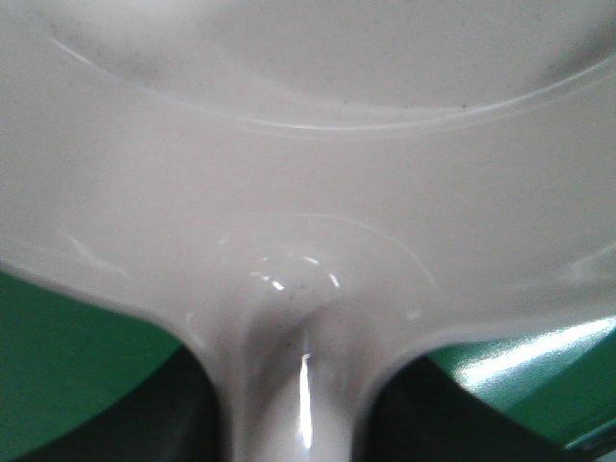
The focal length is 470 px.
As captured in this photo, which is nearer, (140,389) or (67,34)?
(140,389)

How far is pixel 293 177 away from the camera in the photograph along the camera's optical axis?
0.117 metres

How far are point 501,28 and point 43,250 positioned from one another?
0.127m

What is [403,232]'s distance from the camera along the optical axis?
11.2 centimetres

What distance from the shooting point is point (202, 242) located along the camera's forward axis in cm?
11.1

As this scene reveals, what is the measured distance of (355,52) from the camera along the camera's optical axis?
11.1 centimetres

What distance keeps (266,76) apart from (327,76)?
0.015m

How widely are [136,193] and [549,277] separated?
0.098 m

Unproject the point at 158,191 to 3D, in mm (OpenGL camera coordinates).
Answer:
(-32, 4, -112)

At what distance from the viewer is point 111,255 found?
11.3 centimetres

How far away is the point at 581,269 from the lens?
10.9cm

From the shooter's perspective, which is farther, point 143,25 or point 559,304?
point 559,304

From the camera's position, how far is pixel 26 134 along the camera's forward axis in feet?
0.354

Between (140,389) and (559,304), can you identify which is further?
(559,304)

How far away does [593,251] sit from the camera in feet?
0.349

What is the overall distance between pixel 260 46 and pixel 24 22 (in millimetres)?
55

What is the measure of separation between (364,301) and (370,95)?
0.163 feet

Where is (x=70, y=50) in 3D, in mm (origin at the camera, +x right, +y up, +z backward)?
(-53, 38, -113)

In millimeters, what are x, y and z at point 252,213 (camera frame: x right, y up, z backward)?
(-10, -1, -114)

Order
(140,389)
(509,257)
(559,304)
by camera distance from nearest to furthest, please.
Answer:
(140,389)
(509,257)
(559,304)

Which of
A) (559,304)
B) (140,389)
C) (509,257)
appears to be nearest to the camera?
(140,389)

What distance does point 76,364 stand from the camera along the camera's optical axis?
0.758 feet
